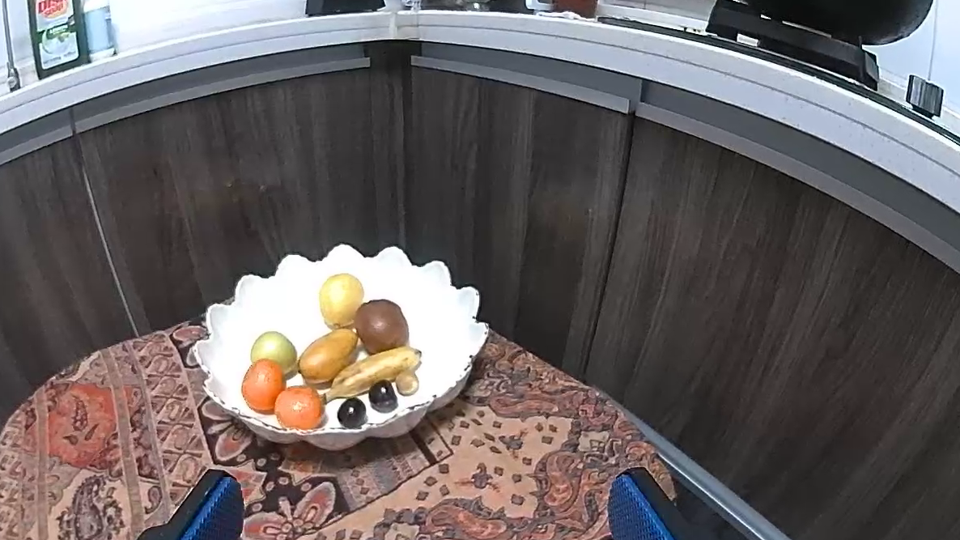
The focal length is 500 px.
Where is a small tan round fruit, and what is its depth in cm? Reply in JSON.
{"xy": [343, 292], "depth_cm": 54.4}
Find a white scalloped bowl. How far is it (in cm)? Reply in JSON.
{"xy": [447, 333], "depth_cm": 51.8}
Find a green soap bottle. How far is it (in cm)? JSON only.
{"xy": [60, 48], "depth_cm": 64.2}
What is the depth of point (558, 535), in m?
0.36
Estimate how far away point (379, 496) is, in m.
0.40
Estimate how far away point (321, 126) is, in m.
0.63
